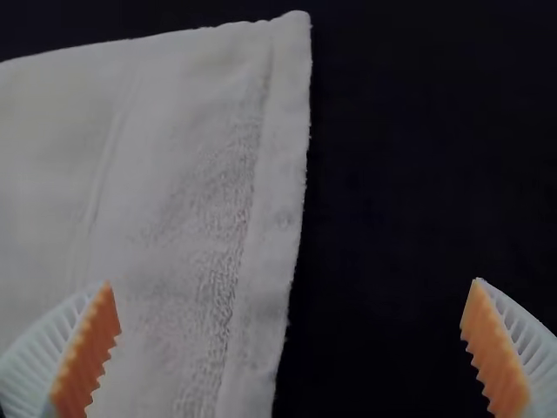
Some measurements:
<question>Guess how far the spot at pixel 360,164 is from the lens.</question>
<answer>19.2 cm</answer>
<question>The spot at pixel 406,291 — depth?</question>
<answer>16.7 cm</answer>
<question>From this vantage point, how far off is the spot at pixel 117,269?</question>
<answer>18.4 cm</answer>
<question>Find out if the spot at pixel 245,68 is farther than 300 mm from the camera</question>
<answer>no</answer>
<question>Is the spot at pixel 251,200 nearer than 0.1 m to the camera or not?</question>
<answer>no</answer>
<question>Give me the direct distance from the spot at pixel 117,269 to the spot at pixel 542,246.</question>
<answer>17.1 cm</answer>
